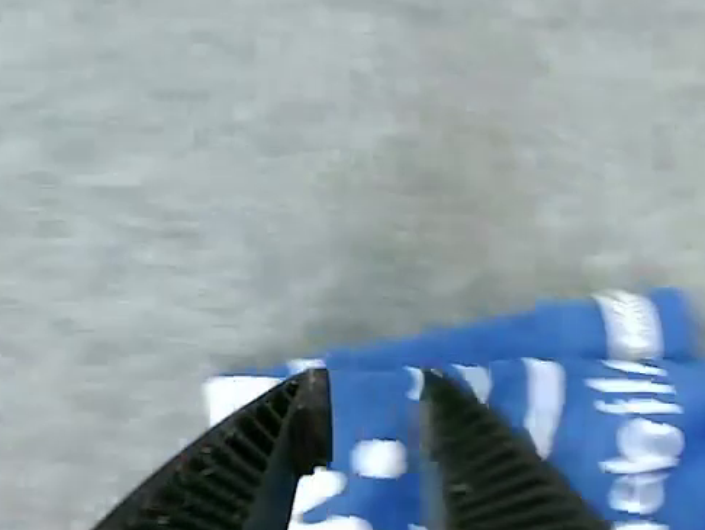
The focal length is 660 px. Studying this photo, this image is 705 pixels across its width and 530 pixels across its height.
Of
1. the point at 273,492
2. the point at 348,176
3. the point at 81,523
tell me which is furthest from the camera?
the point at 348,176

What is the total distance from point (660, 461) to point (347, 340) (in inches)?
3.82

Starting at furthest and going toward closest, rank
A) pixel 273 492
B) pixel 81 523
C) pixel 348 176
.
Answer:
pixel 348 176
pixel 81 523
pixel 273 492

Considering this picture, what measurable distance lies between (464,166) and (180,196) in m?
0.10

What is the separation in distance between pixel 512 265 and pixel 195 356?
10.9cm

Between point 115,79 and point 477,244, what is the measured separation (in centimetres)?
13.3

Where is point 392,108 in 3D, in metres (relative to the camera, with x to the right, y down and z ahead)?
(0.014, -0.055, 0.234)

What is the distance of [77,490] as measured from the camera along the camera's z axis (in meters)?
0.18

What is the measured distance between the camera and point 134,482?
18.4 cm

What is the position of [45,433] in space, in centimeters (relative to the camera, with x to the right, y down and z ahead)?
(-8.6, 4.7, 18.4)

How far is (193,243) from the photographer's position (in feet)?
0.68

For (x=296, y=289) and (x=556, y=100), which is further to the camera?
(x=556, y=100)

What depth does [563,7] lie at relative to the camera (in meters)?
0.26

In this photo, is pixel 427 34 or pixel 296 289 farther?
pixel 427 34

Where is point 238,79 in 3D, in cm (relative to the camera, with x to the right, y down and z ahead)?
(-3.9, -6.3, 22.6)

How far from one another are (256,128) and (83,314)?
8.1 centimetres

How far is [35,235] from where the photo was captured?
200mm

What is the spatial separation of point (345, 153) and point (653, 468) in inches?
5.33

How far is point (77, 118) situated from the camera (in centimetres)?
21.3

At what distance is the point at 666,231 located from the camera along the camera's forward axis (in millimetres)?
239

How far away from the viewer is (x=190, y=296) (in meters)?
0.20

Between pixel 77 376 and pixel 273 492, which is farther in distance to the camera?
pixel 77 376

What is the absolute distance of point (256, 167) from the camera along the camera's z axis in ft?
0.72
